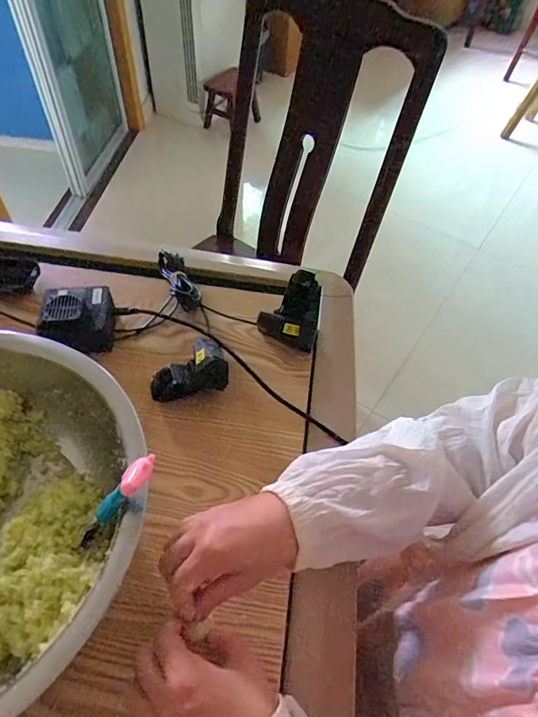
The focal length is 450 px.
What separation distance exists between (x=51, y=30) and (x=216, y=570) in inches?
82.02

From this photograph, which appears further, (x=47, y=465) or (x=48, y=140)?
(x=48, y=140)

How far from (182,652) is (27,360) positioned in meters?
0.306

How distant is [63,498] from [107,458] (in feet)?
0.163

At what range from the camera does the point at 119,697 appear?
1.158ft

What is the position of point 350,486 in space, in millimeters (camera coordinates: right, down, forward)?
(65, 102, 363)

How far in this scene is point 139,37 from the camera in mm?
2343

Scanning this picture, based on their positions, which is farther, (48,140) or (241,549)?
(48,140)

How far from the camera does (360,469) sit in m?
0.374

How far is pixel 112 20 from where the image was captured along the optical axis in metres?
2.080

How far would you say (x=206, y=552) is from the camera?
1.053ft

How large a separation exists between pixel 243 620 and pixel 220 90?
2.517 m

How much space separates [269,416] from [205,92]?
239.2 centimetres

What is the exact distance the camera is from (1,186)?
241.5cm

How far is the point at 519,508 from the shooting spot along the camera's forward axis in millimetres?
335

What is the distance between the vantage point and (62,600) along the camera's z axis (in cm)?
34.9

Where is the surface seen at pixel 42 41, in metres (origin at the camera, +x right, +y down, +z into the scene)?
(-0.836, -1.170, 1.677)

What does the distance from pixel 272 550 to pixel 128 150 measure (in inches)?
104.10

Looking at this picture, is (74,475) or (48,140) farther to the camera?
(48,140)

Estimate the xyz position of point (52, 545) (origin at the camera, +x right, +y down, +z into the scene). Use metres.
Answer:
(-0.183, 0.158, 0.385)

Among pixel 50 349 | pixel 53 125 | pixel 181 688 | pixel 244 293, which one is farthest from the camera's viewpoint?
pixel 53 125

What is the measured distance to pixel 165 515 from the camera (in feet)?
1.434

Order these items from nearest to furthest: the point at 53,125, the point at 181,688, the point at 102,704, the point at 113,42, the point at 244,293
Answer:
the point at 181,688 < the point at 102,704 < the point at 244,293 < the point at 53,125 < the point at 113,42
